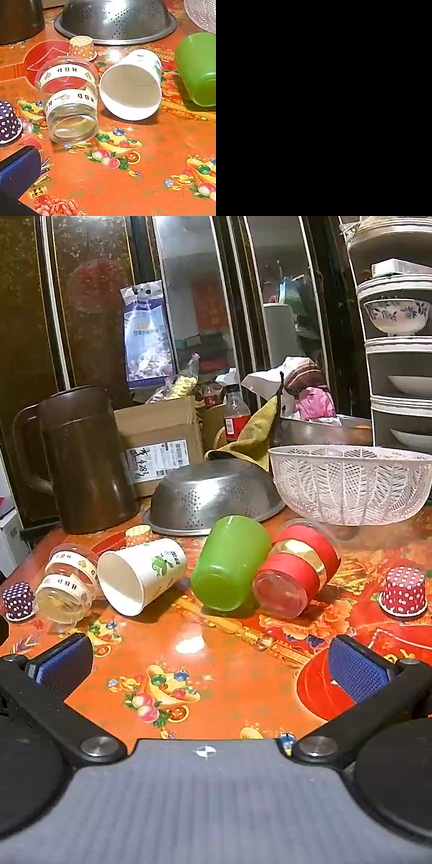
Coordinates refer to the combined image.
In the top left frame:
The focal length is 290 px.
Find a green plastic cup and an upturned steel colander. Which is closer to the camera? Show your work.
Green plastic cup: at (205, 69), depth ~ 33.8 cm
Upturned steel colander: at (116, 12), depth ~ 51.1 cm
Comparison: 33.8 < 51.1
Closer: green plastic cup
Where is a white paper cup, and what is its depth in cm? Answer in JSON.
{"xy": [131, 85], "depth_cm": 31.8}
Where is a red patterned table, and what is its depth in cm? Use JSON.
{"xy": [153, 179], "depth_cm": 27.0}
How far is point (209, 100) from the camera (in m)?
0.35
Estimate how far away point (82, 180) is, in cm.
26.5
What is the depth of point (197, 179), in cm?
26.9
